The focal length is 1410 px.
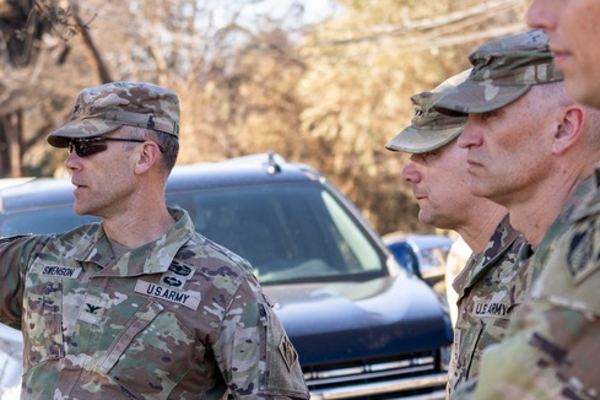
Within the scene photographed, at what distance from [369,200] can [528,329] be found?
33510 millimetres

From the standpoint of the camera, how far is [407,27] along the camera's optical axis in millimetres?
27516

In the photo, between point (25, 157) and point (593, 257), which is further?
point (25, 157)

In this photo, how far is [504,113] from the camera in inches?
130

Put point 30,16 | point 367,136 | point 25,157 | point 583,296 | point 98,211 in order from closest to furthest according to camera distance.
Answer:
point 583,296, point 98,211, point 30,16, point 367,136, point 25,157

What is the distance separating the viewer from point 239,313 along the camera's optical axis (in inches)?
143

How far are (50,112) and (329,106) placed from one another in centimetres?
1110

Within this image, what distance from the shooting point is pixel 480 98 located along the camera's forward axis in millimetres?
3312

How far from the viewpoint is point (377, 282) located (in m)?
6.71

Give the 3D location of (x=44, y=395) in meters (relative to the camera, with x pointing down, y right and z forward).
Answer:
(0.51, -0.66, 3.62)

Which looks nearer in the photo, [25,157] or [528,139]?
[528,139]

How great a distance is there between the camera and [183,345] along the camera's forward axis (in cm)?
359

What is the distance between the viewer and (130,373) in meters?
3.55

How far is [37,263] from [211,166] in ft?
11.5

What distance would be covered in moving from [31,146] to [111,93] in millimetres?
43952

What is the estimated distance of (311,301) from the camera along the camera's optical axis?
6.26 meters

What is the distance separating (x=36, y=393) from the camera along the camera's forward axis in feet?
12.0

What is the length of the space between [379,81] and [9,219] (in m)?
27.1

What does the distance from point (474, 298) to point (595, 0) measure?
5.70 feet

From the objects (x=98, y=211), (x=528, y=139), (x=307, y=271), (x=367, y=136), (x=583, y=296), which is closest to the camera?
(x=583, y=296)

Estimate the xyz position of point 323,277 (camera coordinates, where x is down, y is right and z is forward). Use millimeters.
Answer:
(375, 112, 6766)

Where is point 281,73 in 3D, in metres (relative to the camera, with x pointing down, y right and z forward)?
(-3.30, -0.48, 36.57)

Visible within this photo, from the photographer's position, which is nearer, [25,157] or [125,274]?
[125,274]
